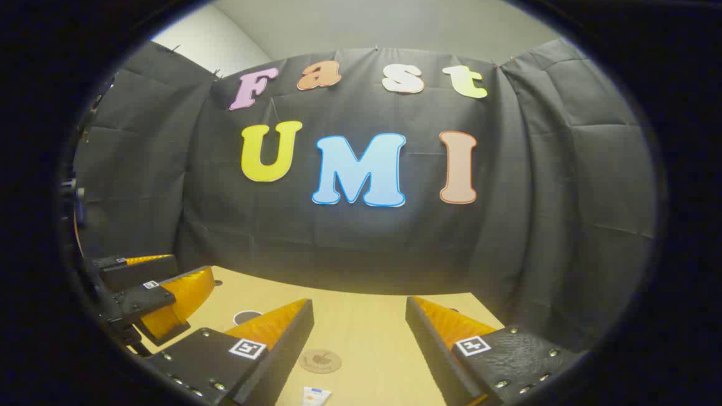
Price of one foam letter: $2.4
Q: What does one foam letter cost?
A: $2.4
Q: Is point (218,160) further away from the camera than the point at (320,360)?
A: yes
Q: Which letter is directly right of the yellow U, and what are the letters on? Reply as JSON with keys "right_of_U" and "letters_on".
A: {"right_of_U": "M", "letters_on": "dark cloth backdrop"}
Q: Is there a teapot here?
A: No, there isn't.
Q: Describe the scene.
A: A wide fisheye view shows black and orange gripper fingers over a light wooden surface. Behind it hangs a dark cloth backdrop with colorful letters spelling "Fast UMI". A few small items, including a round brown disc-like shape, are on the surface.
